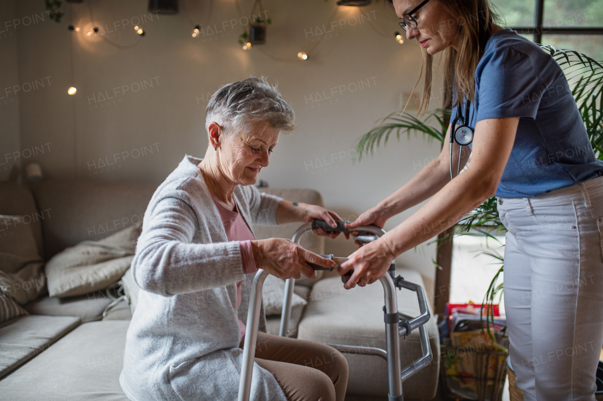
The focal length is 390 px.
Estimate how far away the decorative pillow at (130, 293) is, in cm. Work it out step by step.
Endpoints: (130, 268), (133, 313)
Real size ~ 22.4 cm
Size in pixels = sqrt((133 - 130)**2 + (313 - 268)**2) = 45 px
Depth = focal length * real size / size in pixels = 390 * 22.4 / 45 = 194.1 cm
